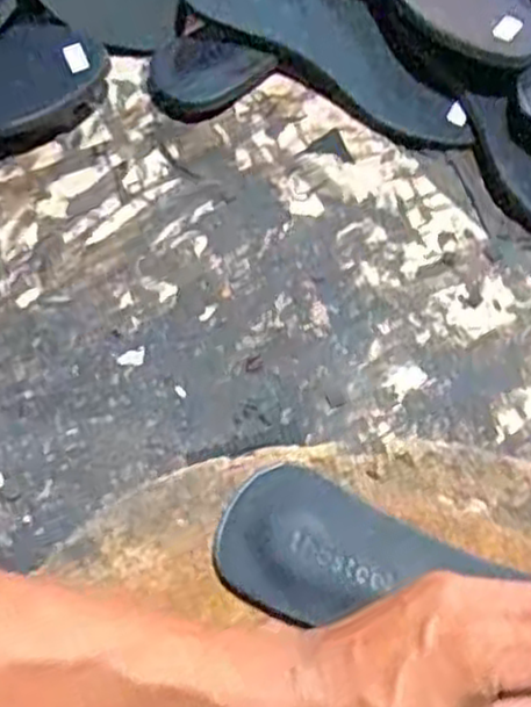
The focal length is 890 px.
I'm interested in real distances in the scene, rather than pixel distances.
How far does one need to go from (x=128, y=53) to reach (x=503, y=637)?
51.3 centimetres

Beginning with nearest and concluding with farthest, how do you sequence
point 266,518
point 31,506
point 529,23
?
point 266,518
point 31,506
point 529,23

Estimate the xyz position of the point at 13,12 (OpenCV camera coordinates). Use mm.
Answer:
(-180, -245, 652)

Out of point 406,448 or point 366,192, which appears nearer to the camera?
point 406,448

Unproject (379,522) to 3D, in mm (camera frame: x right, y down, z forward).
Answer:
(54, 81, 420)

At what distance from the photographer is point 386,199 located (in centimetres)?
60.5

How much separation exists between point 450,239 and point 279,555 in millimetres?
264

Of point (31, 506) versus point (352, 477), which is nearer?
point (352, 477)

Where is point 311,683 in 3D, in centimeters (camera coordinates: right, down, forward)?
(1.8, 12.6, 34.0)

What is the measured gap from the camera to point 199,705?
33.0 cm

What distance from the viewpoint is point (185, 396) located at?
0.56 m

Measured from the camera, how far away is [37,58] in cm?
64.0

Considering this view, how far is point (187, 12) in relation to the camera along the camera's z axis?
2.169 ft

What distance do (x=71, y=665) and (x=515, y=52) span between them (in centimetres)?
47.5

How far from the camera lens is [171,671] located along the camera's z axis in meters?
0.33

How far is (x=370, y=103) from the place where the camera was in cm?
64.1

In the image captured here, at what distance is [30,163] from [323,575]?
383mm

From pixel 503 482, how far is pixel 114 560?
0.640 feet

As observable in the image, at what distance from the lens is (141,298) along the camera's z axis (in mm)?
593

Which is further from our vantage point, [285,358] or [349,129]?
[349,129]

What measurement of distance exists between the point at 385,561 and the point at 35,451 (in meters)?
0.24

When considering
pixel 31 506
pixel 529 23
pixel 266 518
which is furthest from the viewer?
pixel 529 23

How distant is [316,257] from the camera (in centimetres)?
58.6
